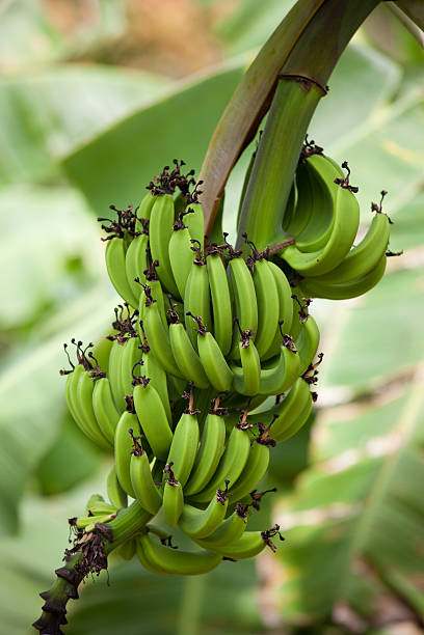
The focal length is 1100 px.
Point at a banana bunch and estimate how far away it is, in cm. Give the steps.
Location: (211, 359)
Opposite edges: (139, 558), (308, 144)
Span in pixels = √((308 - 139)² + (558 - 144)²) = 447 px
Physical span ≈ 62.4 cm
Depth = focal length × physical span / span in pixels = 1100 × 62.4 / 447 = 153.6 cm
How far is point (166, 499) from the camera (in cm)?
143.8
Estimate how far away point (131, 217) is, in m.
1.601
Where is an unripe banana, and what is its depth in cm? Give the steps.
Location: (219, 300)
Opposite edges: (214, 248), (226, 354)
Span in pixels = √((226 - 214)² + (354 - 248)²) = 107 px
Physical span ≈ 14.7 cm
Depth = focal length × physical span / span in pixels = 1100 × 14.7 / 107 = 151.1 cm
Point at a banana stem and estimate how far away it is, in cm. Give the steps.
Location: (81, 567)
Opposite edges: (34, 627), (138, 503)
Span in pixels = √((138 - 34)² + (627 - 503)²) = 162 px
Physical span ≈ 20.6 cm
Depth = focal length × physical span / span in pixels = 1100 × 20.6 / 162 = 139.9 cm
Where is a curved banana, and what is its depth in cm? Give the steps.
Location: (335, 238)
Opposite edges: (306, 274), (354, 188)
Span in pixels = √((354 - 306)² + (274 - 188)²) = 98 px
Physical span ≈ 13.7 cm
Depth = focal length × physical span / span in pixels = 1100 × 13.7 / 98 = 153.8 cm
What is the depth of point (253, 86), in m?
1.579
